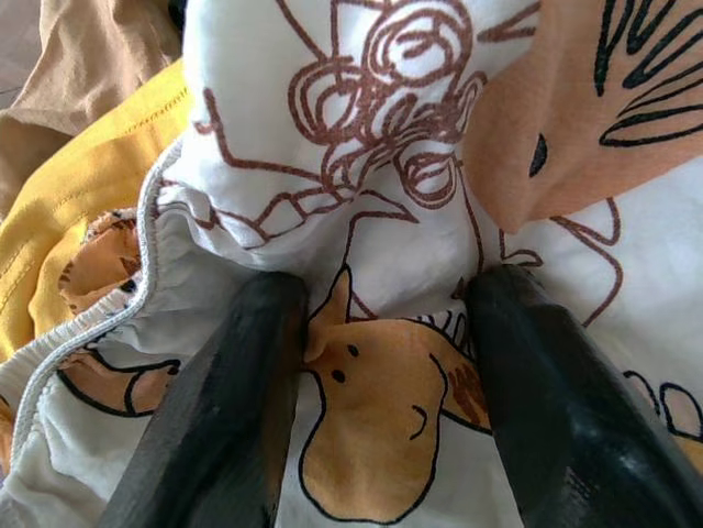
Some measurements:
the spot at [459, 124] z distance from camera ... 7.0 centimetres.
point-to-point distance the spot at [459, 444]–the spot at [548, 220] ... 5.1 centimetres.
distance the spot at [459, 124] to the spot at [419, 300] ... 3.8 centimetres.
